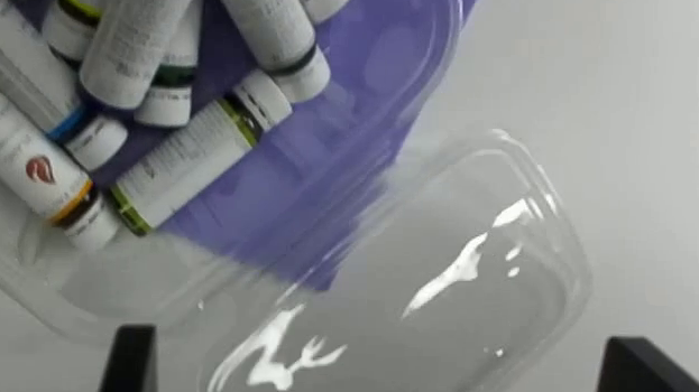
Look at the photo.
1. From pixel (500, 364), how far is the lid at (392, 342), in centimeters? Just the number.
6
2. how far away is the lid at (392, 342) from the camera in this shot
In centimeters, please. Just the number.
39
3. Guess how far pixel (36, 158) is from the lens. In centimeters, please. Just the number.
29
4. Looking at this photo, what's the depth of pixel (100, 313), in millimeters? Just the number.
335
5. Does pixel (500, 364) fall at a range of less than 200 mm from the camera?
no
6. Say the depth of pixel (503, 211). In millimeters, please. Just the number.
391
